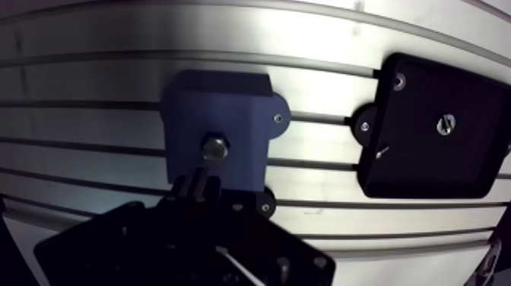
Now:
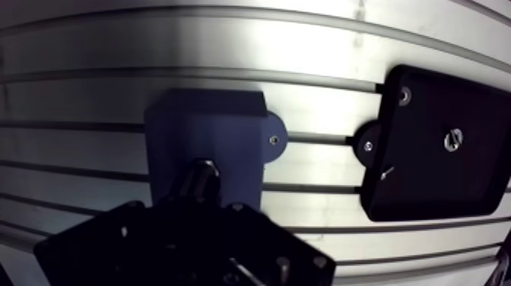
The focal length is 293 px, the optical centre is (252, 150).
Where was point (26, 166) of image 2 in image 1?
[42, 143]
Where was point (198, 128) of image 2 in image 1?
[210, 106]
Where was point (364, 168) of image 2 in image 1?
[361, 147]
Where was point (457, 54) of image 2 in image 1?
[452, 44]
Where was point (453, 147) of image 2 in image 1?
[446, 132]
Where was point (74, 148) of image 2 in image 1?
[90, 126]
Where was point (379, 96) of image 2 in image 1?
[376, 81]
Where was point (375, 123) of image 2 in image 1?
[371, 106]
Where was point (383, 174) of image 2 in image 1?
[378, 153]
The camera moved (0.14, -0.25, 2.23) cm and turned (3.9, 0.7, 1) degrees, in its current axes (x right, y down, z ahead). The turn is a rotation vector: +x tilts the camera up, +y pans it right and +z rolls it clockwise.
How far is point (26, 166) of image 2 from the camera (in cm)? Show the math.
Match in image 1: (42, 143)
Lens distortion: too large to triangulate
Estimated depth: about 26.0 cm
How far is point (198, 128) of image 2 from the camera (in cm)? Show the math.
Match in image 1: (210, 106)
Lens distortion: small
Without the rotation = (210, 106) rotated by (-3.9, -0.7, -1) degrees = (206, 127)
Parallax in x = 206 - 198 = 8 px, too small to triangulate
Estimated depth: about 16.9 cm
